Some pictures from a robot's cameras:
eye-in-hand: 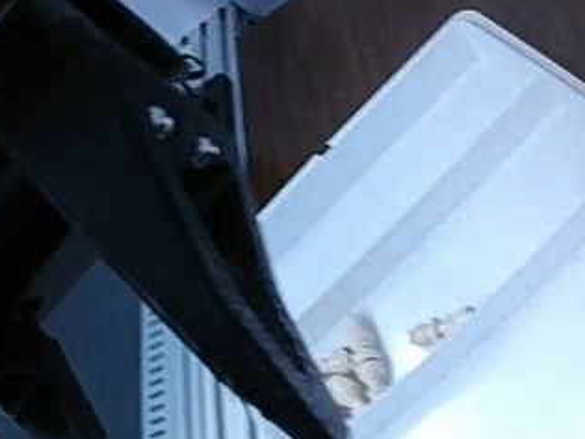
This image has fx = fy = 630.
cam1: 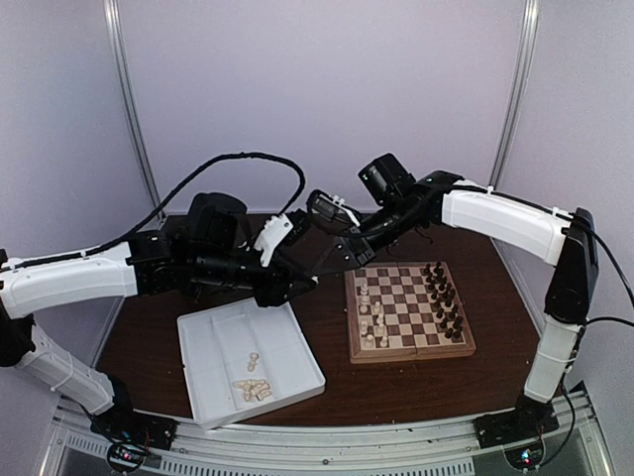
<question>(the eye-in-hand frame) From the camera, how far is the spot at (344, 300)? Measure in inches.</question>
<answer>15</answer>
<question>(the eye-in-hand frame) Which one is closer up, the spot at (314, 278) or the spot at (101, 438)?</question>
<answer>spot at (101, 438)</answer>
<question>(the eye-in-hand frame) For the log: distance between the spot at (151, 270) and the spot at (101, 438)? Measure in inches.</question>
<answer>3</answer>
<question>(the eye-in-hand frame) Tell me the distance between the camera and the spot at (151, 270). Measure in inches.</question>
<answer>4</answer>
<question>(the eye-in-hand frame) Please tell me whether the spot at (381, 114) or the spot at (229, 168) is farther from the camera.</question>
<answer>spot at (381, 114)</answer>
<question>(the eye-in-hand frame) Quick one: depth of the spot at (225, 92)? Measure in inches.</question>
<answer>24</answer>
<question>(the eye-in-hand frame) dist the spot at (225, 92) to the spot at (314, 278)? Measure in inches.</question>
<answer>10</answer>
